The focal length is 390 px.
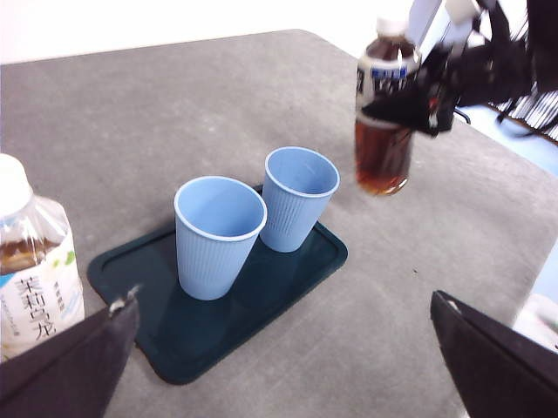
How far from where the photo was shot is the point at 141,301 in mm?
391

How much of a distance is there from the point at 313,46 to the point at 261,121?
1.442 ft

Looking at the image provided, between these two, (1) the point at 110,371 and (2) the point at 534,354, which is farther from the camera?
(1) the point at 110,371

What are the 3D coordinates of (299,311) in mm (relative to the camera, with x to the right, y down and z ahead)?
(15, 111, 433)

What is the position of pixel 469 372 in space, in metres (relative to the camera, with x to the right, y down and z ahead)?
(0.046, 0.041, 0.099)

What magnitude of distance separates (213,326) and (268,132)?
0.384 meters

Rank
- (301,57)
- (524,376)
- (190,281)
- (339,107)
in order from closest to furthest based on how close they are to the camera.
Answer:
(524,376), (190,281), (339,107), (301,57)

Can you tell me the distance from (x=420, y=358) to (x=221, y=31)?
79.5 cm

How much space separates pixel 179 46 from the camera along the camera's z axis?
2.721 ft

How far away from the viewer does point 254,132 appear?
66.6cm

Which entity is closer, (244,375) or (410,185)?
(244,375)

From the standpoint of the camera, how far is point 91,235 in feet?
1.432

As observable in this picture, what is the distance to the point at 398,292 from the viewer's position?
0.490 metres

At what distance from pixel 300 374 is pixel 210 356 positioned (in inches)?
3.46

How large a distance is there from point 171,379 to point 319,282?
194 millimetres

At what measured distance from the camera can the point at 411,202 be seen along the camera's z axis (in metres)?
0.637

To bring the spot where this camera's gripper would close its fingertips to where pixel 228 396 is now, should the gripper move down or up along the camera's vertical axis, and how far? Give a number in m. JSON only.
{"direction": "down", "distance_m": 0.136}

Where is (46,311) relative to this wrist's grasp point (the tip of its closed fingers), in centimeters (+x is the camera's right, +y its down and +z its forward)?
(-14.0, 3.0, 10.8)

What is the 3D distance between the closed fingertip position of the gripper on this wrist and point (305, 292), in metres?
0.330

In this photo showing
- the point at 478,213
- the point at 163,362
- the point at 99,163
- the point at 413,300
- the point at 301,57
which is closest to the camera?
the point at 163,362

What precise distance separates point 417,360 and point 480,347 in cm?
37.0

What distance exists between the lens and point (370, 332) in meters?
0.437

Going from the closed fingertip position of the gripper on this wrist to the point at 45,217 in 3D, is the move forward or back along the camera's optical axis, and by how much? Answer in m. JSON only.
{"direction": "forward", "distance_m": 0.093}

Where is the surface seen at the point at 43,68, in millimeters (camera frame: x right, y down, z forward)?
(-393, -230, 644)

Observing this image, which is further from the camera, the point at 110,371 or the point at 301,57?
the point at 301,57

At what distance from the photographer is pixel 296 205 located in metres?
0.416

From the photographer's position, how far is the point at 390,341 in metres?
0.434
